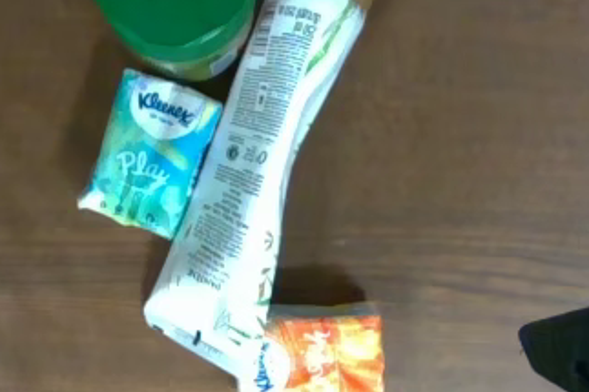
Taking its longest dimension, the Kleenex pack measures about three inches.
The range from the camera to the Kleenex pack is eleven inches.
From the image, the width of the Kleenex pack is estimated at two inches.
